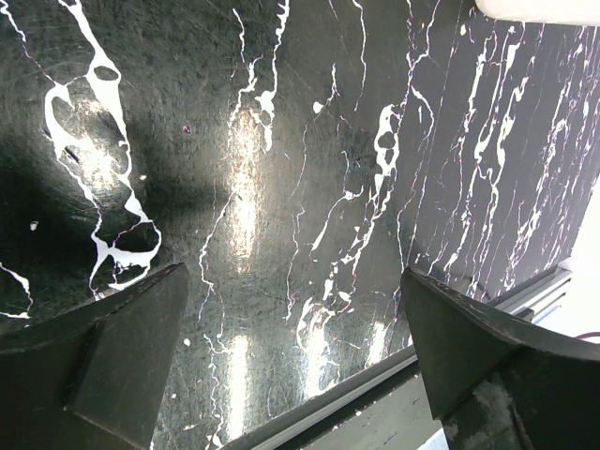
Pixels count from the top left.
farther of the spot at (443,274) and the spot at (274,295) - the spot at (443,274)
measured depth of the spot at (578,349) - 7.0 centimetres
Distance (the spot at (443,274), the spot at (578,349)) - 27.6 centimetres
